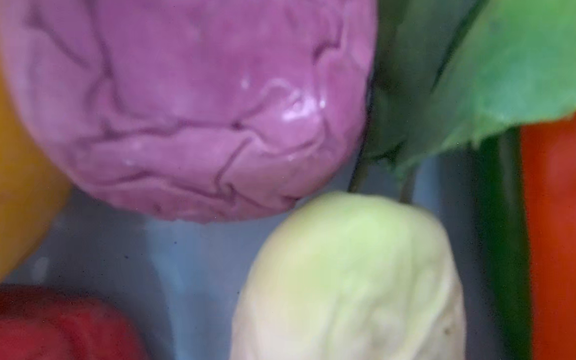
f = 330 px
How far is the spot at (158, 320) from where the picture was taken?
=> 99 mm
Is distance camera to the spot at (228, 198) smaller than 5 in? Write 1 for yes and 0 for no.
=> 1
